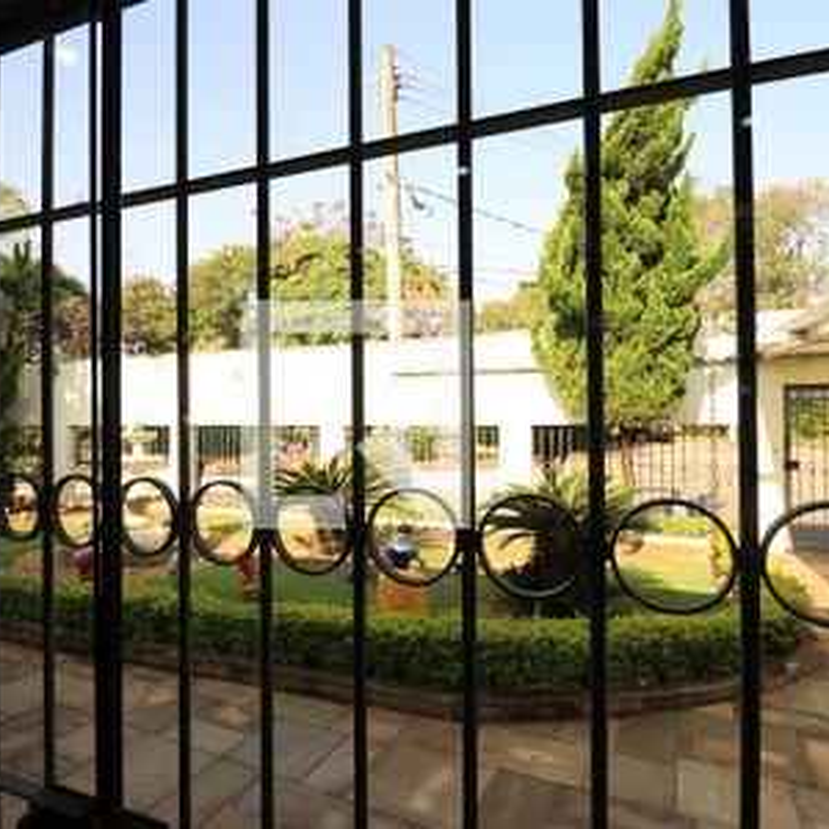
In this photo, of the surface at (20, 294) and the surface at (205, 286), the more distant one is the surface at (205, 286).
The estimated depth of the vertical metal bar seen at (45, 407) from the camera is 1.25 metres.
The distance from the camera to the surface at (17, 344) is 1.49 metres.
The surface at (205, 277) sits 1.85 metres from the camera.
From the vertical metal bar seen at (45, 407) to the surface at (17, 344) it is 0.30 metres.
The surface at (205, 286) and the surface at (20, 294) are 0.50 metres apart.
